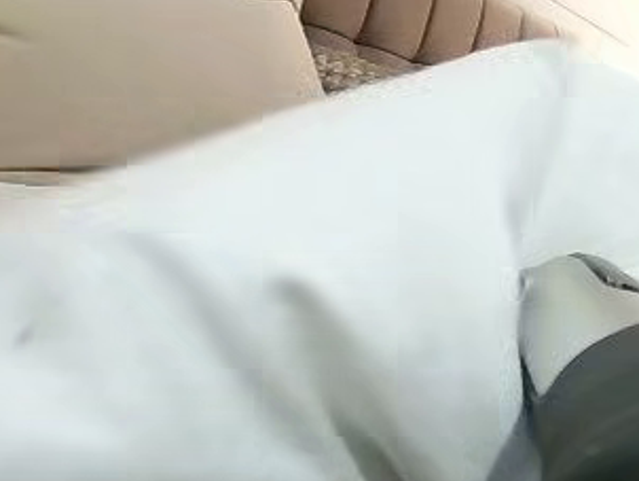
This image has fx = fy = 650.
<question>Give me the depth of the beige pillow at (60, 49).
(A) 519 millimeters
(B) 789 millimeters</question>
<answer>B</answer>
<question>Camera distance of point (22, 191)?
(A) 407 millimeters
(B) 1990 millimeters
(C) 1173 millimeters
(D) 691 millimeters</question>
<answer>D</answer>
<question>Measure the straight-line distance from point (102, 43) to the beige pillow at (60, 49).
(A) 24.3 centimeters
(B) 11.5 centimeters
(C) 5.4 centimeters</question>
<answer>C</answer>
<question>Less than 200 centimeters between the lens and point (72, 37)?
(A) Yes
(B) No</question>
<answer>A</answer>
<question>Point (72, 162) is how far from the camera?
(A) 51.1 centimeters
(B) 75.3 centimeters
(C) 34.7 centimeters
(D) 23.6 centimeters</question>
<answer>B</answer>
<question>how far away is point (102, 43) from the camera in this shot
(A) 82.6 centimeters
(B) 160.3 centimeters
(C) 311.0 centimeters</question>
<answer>A</answer>
